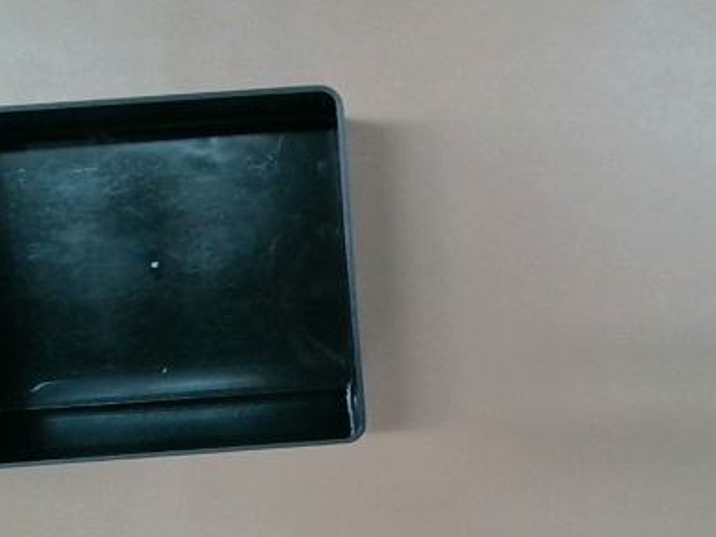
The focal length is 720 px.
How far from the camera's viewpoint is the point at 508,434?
23.42 inches

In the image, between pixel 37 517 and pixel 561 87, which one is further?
pixel 37 517

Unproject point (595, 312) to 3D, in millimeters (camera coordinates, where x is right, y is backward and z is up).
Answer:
(197, -582, -37)

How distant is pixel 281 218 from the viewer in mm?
570

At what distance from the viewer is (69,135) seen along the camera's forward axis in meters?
0.556

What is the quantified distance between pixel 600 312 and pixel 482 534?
0.712 feet

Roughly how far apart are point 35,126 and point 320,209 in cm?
21.0

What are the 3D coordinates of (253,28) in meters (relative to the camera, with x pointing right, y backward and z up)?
(-0.079, -0.560, 0.183)

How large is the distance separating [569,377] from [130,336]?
0.362m

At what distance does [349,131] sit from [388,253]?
0.101 meters

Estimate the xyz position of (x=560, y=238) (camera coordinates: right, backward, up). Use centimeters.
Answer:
(16.5, -57.5, 2.4)

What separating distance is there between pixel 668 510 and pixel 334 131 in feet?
1.416

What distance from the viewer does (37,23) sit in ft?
1.843

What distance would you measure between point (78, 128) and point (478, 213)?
0.309 meters

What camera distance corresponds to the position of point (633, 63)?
558 millimetres

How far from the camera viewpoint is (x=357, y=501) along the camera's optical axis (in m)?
0.604

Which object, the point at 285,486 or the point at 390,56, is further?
the point at 285,486

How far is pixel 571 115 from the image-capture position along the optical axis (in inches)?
22.17

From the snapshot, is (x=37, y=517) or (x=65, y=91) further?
(x=37, y=517)

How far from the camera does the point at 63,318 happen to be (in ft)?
1.901

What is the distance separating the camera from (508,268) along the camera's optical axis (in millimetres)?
579
